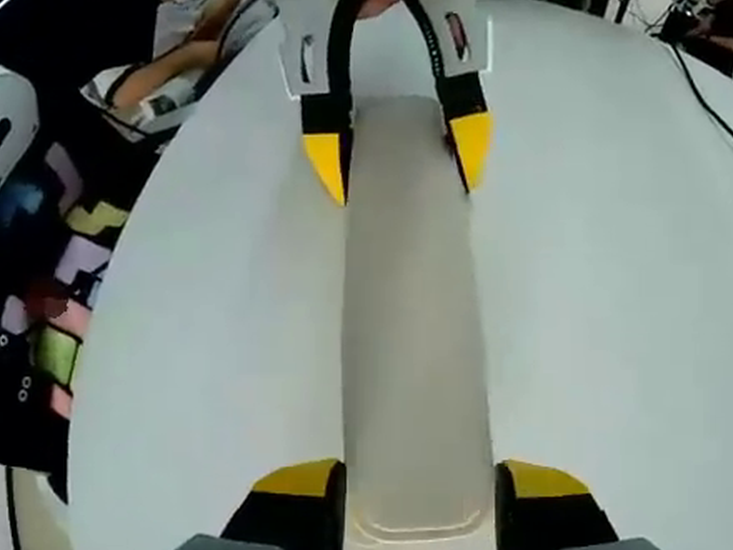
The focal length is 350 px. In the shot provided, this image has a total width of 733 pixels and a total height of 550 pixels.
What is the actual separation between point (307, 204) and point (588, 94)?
0.266m

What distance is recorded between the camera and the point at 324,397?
15.8 cm

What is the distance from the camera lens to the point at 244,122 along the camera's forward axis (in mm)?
262

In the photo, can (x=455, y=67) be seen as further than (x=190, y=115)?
No

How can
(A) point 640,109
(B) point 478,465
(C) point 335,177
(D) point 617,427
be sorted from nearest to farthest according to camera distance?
(B) point 478,465
(D) point 617,427
(C) point 335,177
(A) point 640,109

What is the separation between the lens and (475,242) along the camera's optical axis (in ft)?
0.606

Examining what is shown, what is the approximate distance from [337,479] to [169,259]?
7.27 inches

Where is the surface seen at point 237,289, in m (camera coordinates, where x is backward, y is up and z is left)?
(-0.191, -0.007, 0.073)

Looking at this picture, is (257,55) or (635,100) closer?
(635,100)

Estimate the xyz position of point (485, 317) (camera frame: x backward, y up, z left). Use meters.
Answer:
(-0.165, -0.021, -0.058)

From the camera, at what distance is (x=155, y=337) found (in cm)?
18.5

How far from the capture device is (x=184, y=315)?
0.188 meters

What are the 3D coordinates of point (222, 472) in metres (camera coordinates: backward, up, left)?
(-0.147, -0.096, 0.077)

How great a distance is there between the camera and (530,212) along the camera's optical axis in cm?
19.0

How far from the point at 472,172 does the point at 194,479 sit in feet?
0.722

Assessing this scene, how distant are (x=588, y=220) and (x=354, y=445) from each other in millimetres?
183

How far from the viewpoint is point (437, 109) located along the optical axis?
0.198 metres

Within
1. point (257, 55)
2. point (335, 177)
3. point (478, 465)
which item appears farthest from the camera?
point (257, 55)

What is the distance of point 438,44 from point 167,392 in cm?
22.9

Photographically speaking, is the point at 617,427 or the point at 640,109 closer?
the point at 617,427

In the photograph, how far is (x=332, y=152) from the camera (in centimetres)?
17.9

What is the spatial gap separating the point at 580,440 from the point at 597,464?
0.053ft

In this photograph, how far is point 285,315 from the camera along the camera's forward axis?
179mm
